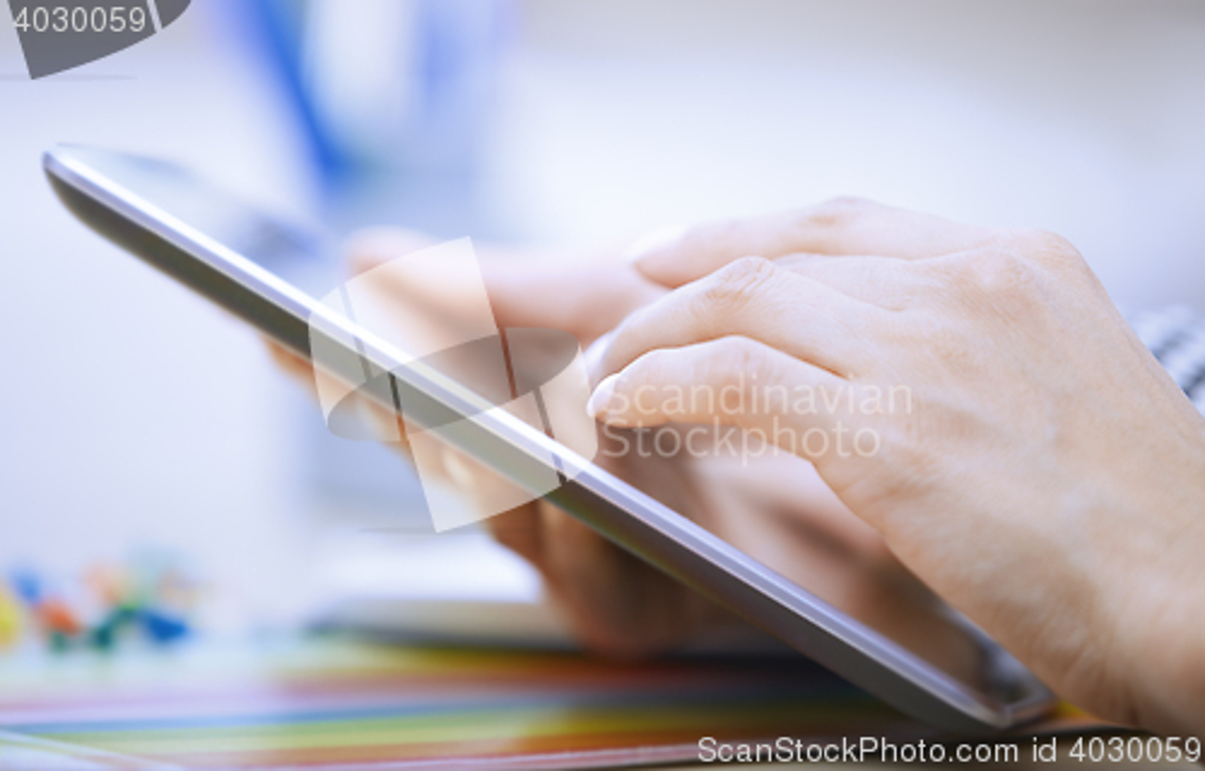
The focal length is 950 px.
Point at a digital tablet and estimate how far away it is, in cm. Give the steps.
Pixel: (615, 509)
Opposite edges: (51, 155), (1027, 719)
Apparent span = √((1027 − 51)² + (719 − 155)²) = 1127 px
True span ≈ 22.5 cm
Depth = focal length × true span / apparent span = 950 × 22.5 / 1127 = 19.0 cm
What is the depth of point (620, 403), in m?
0.20
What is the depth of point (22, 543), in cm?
24.2
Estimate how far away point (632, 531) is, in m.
0.18
